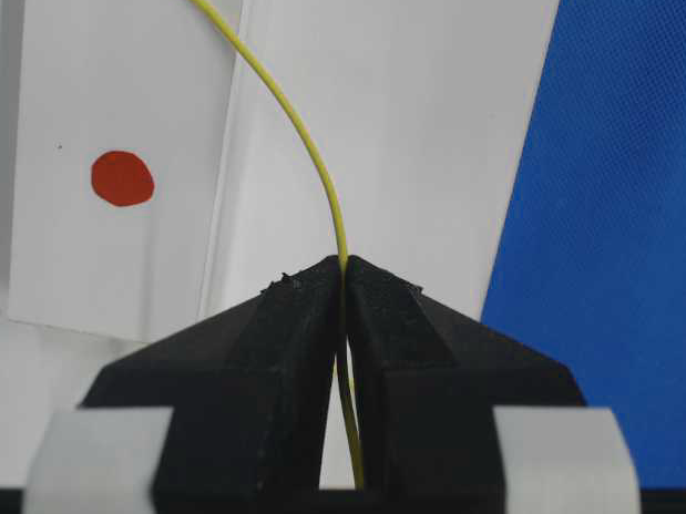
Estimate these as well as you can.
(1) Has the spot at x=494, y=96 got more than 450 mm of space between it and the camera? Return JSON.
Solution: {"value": false}
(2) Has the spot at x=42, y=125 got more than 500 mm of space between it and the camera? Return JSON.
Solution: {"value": false}
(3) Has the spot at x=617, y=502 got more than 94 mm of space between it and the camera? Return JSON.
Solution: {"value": false}
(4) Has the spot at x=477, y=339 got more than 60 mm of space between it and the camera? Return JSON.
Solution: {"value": true}
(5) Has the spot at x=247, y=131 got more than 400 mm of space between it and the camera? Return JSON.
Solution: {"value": false}
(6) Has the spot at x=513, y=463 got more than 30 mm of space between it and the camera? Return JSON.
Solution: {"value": true}
